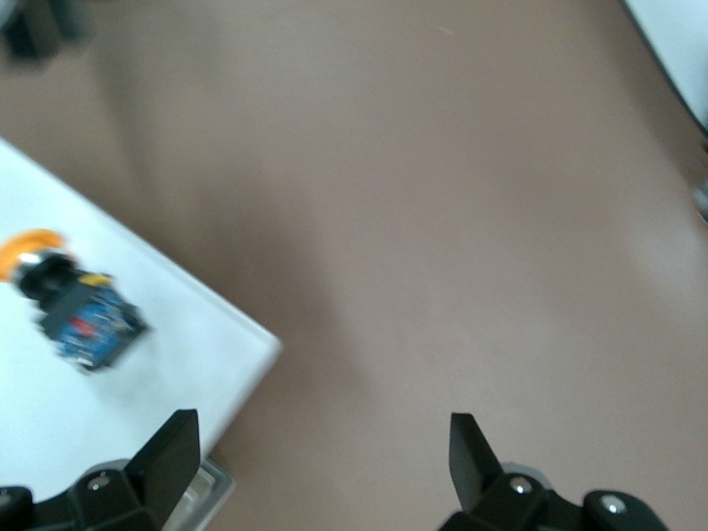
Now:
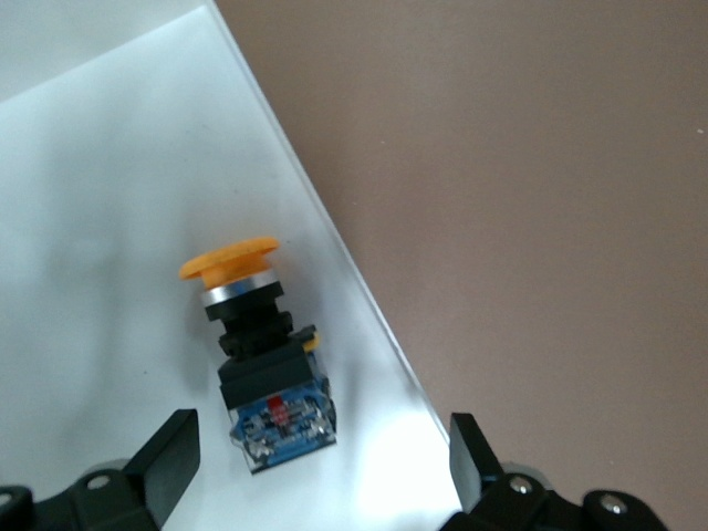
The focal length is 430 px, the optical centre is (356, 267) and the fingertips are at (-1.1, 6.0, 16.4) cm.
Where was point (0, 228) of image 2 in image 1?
out of view
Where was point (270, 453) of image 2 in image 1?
[92, 357]
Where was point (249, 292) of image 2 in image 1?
[35, 266]
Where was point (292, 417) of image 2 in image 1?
[93, 327]
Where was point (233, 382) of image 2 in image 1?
[46, 322]
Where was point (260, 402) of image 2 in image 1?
[67, 326]
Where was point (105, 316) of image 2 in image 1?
out of view
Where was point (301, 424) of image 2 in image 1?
[101, 329]
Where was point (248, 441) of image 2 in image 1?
[76, 356]
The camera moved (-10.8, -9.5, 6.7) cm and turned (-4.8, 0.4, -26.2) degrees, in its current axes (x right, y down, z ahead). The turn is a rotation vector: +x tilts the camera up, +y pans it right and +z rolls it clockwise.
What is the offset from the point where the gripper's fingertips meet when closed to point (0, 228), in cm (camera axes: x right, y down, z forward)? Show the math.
Match in image 1: out of view, so can't triangulate
Depth by eye ≈ 17.6 cm
Right of the camera ≈ -14.8 cm
Down from the camera ≈ -1.6 cm
Offset = (right, down, depth) - fingertips = (-14.8, -1.6, 17.6) - (-1.1, 6.0, 16.4) = (-13.7, -7.6, 1.2) cm
If I closed now, would that point be between the fingertips? no
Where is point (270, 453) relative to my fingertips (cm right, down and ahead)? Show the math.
Match in image 1: (92, 357)
Lens distortion: small
With the camera's turn undone = (92, 357) rotated by (4.8, -0.4, 26.2) degrees = (84, 196)
Shift in y = 196 - 453 = -257 px
Pixels from centre = 196 - 267 = -71 px
Depth = (focal length * move down - pixels from centre * move ahead) / shift = (430 * (-9.5) - (-71) * 6.7) / (-257) = (-4085 - (-475.7)) / (-257) = -3609.3 / (-257) = 14.0 cm
Right of the camera = (x - centre x) * depth / focal length = (270 - 356) * 14.0 / 430 = -2.8 cm
Down from the camera = (y - centre y) * depth / focal length = (453 - 267) * 14.0 / 430 = 6.1 cm
Offset = (right, down, depth) - fingertips = (-2.8, 6.1, 14.0) - (-1.1, 6.0, 16.4) = (-1.7, 0.1, -2.4) cm
If I closed now, would that point be between the fingertips? yes
